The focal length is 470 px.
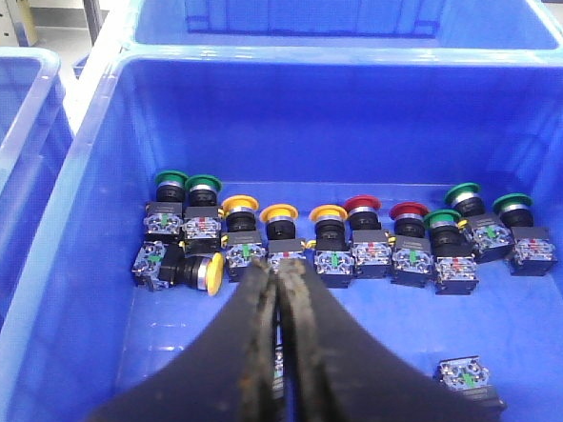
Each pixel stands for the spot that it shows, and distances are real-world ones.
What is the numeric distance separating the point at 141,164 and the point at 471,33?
1.501ft

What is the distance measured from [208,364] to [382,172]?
0.460 meters

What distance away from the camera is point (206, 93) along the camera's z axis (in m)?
0.421

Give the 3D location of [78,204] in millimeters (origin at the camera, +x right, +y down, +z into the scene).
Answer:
(-130, -4, 301)

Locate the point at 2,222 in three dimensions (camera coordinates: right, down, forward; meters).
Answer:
(-0.180, 0.007, 0.304)

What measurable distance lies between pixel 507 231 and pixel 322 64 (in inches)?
9.38

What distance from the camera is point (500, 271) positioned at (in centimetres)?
46.2

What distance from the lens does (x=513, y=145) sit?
0.485 meters

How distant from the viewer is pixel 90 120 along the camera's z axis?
1.113 feet

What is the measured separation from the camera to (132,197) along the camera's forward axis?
41.7 cm

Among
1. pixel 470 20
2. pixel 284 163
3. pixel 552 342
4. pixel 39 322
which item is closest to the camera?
pixel 39 322

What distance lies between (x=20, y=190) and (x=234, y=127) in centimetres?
19.7

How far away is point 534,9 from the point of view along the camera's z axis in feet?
1.576

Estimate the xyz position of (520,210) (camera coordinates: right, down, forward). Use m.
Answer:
(0.236, -0.001, 0.470)

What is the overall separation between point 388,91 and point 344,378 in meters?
0.393

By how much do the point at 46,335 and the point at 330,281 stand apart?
247 mm

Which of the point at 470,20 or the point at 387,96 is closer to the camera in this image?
the point at 387,96

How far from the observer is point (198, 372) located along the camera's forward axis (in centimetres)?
6.7

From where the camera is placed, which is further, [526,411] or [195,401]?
[526,411]

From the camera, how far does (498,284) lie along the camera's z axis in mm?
452

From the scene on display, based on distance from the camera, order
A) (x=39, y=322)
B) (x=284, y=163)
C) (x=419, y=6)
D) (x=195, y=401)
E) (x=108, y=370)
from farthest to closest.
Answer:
1. (x=419, y=6)
2. (x=284, y=163)
3. (x=108, y=370)
4. (x=39, y=322)
5. (x=195, y=401)

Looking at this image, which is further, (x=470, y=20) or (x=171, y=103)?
(x=470, y=20)

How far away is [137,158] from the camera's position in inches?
16.90
